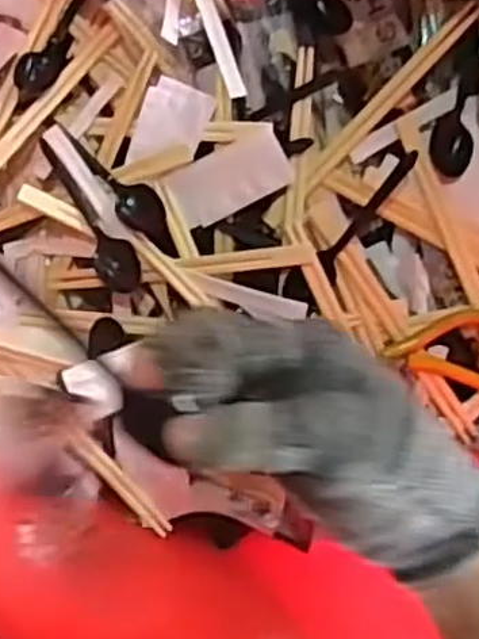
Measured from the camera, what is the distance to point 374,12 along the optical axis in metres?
0.590

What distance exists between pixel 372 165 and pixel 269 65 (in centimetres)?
9.7

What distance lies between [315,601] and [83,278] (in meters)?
0.264

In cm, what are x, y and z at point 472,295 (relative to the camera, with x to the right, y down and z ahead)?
(15.4, -1.7, 60.7)

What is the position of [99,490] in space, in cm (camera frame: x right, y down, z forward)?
(-9.6, 11.6, 58.8)

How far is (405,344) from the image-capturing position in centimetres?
60.0

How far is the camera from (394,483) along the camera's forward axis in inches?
11.97

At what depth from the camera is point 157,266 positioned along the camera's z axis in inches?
22.92

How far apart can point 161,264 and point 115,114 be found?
0.108 metres

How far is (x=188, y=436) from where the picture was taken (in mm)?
301

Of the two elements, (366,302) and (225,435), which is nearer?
(225,435)

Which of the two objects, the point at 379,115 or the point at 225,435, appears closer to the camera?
the point at 225,435

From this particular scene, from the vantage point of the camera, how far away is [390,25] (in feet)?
1.938

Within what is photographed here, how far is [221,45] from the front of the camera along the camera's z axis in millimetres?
560

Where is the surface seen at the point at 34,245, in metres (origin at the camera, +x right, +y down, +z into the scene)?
(-0.146, -0.053, 0.600)

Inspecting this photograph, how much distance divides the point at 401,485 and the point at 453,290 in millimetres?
325

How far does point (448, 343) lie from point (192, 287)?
0.178 m

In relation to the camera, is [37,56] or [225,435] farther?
[37,56]

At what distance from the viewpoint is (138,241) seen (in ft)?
1.904

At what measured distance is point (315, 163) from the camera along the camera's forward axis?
23.44 inches

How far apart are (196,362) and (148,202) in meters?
0.275
